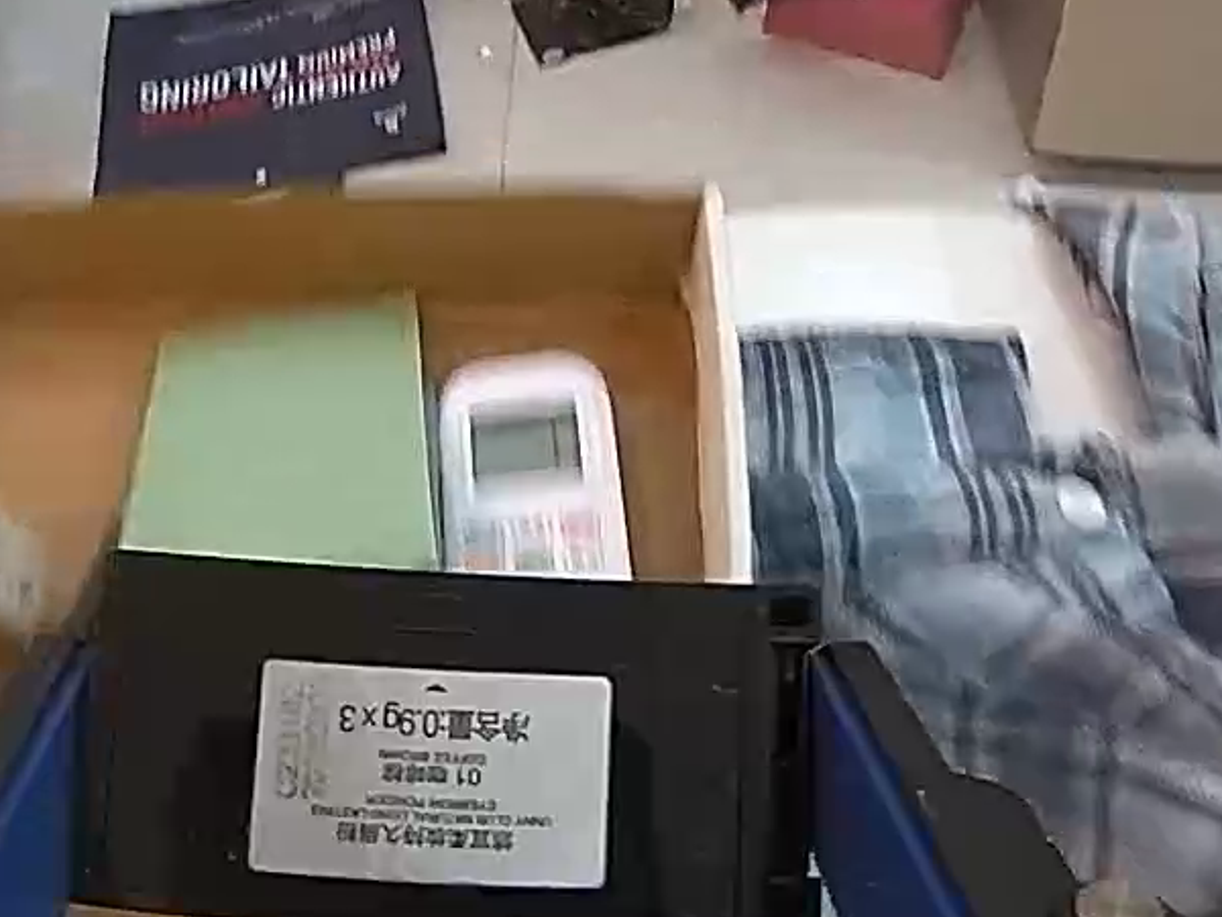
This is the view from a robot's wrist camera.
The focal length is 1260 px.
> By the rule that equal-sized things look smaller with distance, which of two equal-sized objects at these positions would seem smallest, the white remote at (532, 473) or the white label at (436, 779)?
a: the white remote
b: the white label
a
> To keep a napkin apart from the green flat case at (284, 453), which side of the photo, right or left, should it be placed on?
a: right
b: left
a
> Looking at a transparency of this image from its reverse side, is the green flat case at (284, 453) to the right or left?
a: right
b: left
a
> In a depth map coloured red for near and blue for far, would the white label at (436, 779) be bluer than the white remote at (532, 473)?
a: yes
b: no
b
